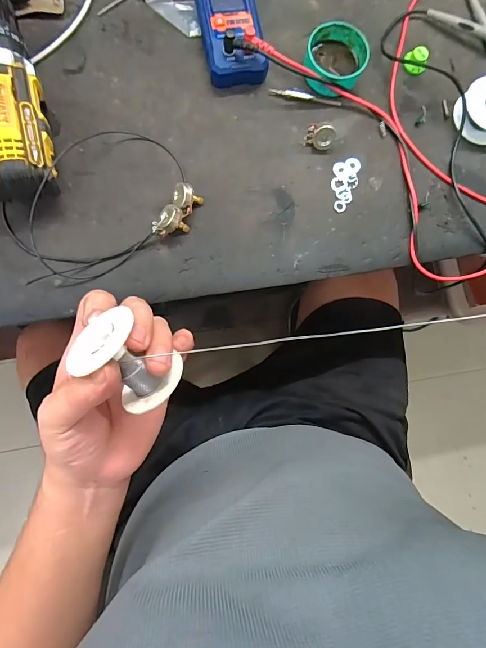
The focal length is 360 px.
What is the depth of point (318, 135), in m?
0.348
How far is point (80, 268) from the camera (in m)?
0.316
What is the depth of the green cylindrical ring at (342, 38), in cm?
36.4
